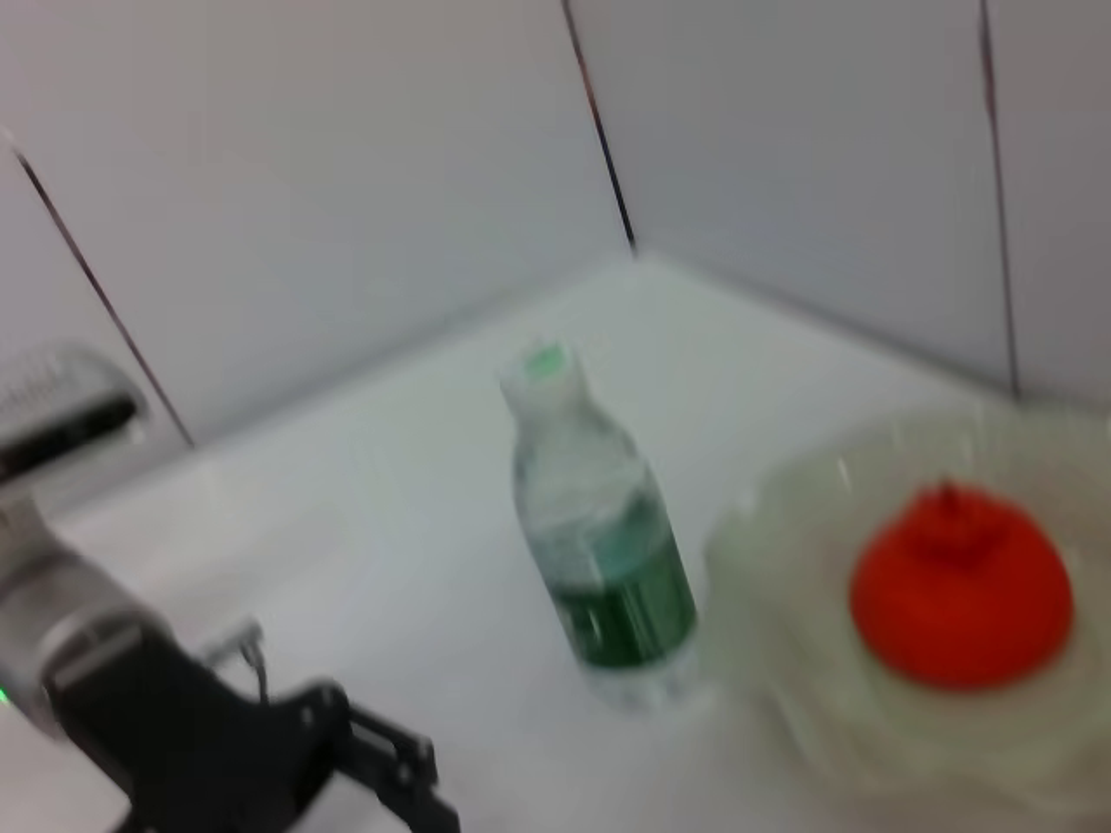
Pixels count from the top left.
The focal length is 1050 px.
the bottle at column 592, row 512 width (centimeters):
5.8
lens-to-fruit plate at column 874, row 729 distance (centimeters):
42.7
